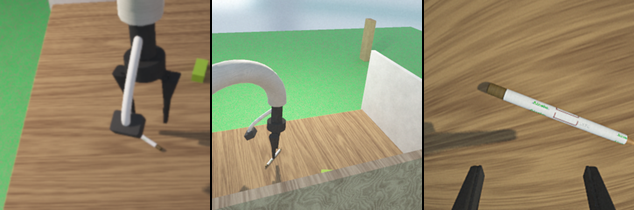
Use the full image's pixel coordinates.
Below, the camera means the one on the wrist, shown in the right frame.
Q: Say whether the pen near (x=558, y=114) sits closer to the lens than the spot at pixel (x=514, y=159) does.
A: yes
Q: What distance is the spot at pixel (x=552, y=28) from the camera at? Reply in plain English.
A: Around 11.0 cm.
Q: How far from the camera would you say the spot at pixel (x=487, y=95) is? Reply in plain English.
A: Close to 14.0 cm.
